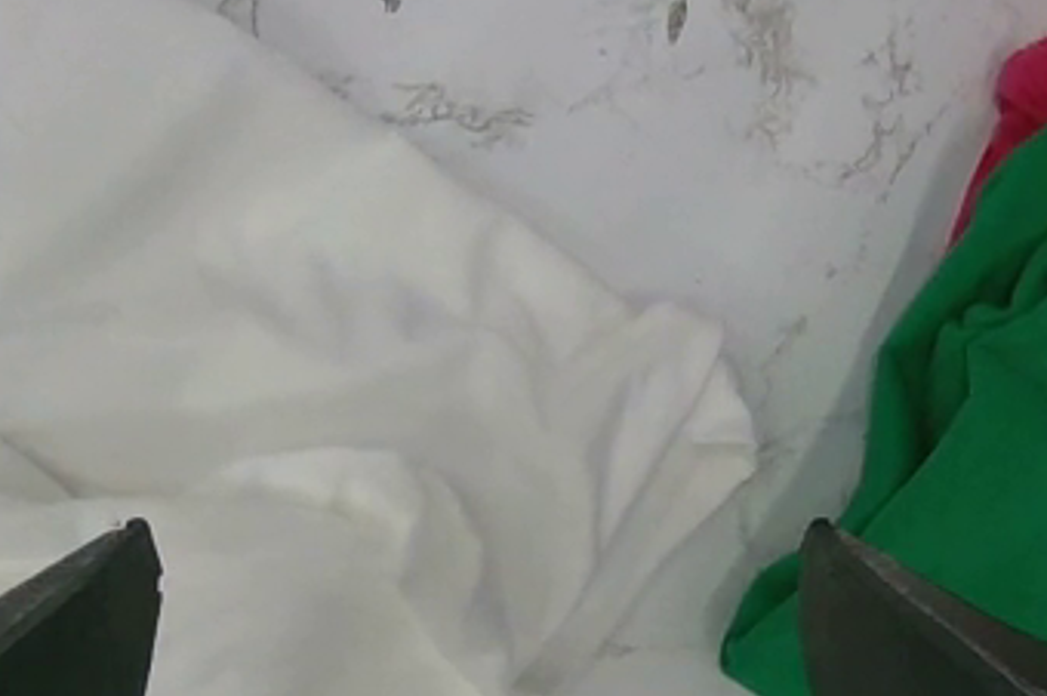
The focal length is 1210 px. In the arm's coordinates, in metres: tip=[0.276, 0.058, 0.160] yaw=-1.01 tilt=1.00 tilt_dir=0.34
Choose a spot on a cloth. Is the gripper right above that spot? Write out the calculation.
Cloth: pixel (7, 263)
Where the gripper would land: (294, 542)
Gap right in the image ≈ -0.063 m
Gap up in the image ≈ 0.062 m
Image right, in the arm's axes = (cos(yaw), sin(yaw)) = (cos(-1.01), sin(-1.01)) = (0.532, -0.847)
Image up, in the arm's axes = (-sin(yaw), cos(yaw)) = (0.847, 0.532)
Move = gap right · image right + gap up · image up = -0.063 · (0.532, -0.847) + 0.062 · (0.847, 0.532) = (0.019, 0.086) m
Target = tip + move = (0.276, 0.058) + (0.019, 0.086) = (0.295, 0.144) m
Length of the move = √(0.019² + 0.086²) = 0.088 m
Lined up (within 0.02 m)? 0.088 ≥ 0.02, so no
